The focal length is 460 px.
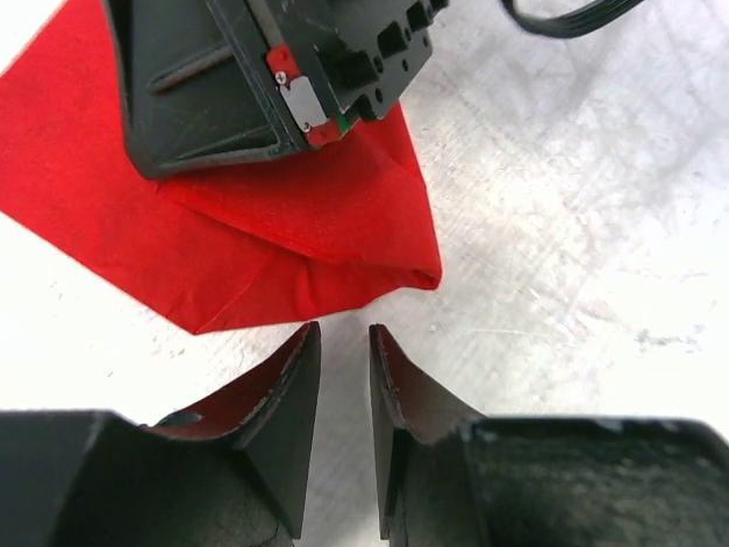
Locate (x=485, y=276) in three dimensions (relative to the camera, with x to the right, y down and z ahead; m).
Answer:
(0.047, 0.001, 0.177)

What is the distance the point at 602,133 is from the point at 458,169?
7.0 cm

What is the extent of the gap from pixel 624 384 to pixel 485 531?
18.1 cm

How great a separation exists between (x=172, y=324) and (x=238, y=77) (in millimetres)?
85

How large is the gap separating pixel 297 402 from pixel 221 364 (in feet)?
0.23

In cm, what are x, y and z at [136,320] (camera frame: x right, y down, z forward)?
(-7.7, 1.6, 15.3)

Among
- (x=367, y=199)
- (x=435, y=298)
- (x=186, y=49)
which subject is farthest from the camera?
(x=435, y=298)

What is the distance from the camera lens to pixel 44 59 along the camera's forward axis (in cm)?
16.1

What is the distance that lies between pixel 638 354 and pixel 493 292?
66mm

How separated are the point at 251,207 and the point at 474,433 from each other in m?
0.13

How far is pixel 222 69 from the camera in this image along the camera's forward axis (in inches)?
4.43

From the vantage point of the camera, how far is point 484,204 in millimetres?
182

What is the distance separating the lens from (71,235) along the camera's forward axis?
0.15 m

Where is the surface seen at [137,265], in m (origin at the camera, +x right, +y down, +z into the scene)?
(-0.077, -0.003, 0.155)

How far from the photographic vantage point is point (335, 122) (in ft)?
0.29

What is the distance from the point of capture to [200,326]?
0.509ft

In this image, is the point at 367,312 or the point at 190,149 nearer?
the point at 190,149

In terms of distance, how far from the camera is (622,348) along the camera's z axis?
18.2 cm

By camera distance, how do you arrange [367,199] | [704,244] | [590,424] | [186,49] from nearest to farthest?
1. [590,424]
2. [186,49]
3. [367,199]
4. [704,244]

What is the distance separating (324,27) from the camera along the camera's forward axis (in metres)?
0.07

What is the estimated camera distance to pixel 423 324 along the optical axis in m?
0.17

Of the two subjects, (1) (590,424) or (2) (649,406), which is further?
(2) (649,406)

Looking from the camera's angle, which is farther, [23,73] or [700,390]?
[700,390]
